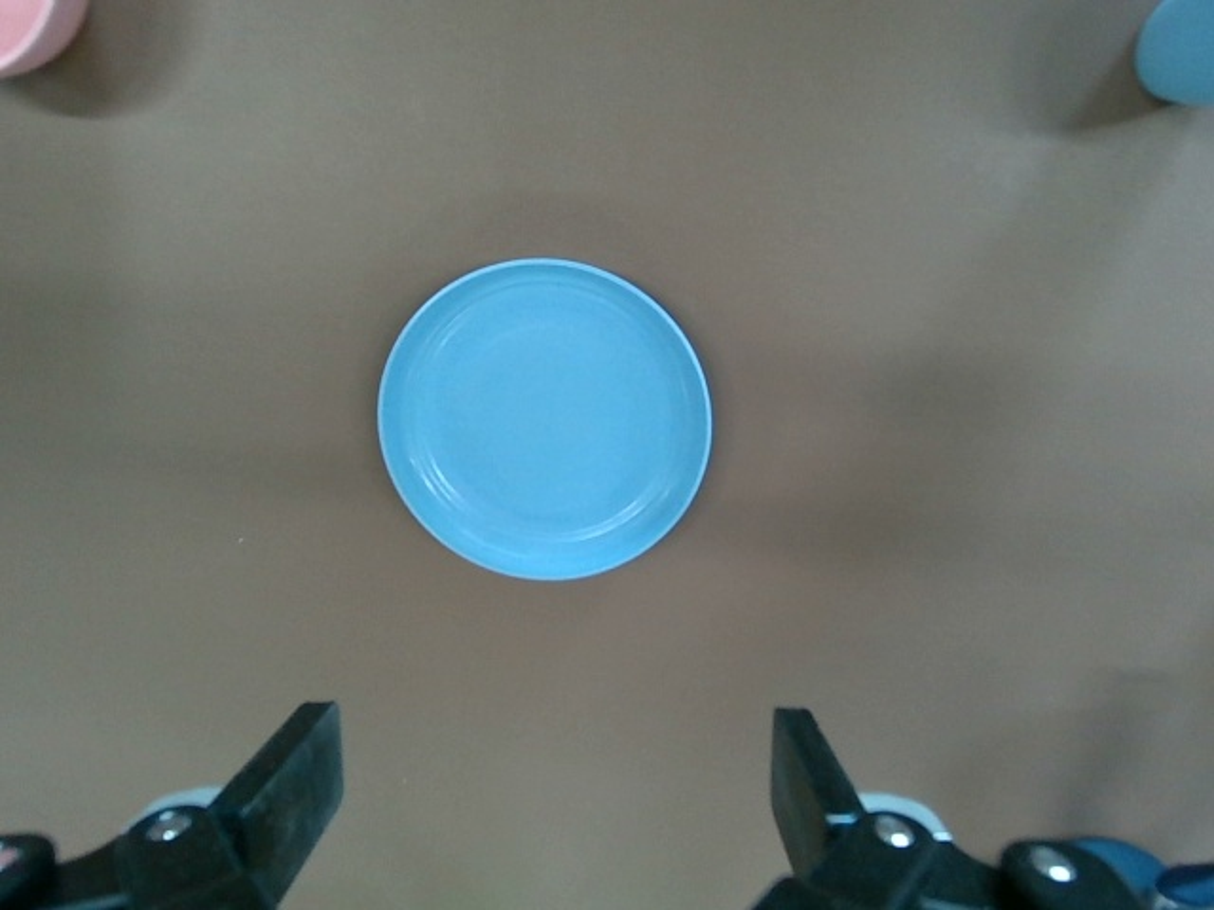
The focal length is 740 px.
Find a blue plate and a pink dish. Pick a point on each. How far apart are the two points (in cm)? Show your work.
Blue plate: pixel (545, 412), depth ≈ 45.6 cm
Pink dish: pixel (31, 48), depth ≈ 35.5 cm
Gap in the image plane ≈ 29.6 cm
Depth gap = 45.6 - 35.5 = 10.1 cm
Distance = √(gap in the image plane² + depth gap²) = √(29.6² + 10.1²) = 31.3 cm
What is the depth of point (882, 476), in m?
0.469
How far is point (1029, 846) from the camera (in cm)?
10.0
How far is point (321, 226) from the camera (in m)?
0.427
